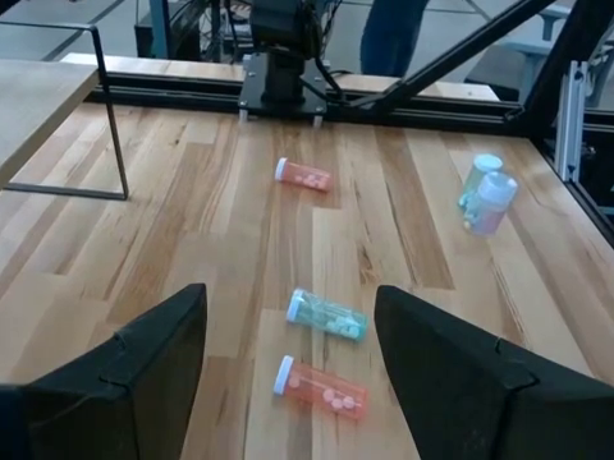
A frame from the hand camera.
gripper to the pink bottle near (x=319, y=389): go left or go right?
right
How far back from the lens is the white cap near (x=498, y=185)?
39.6 centimetres
How far across, left or right, is the white cap near (x=498, y=185) from the jaws?
21.7 centimetres right
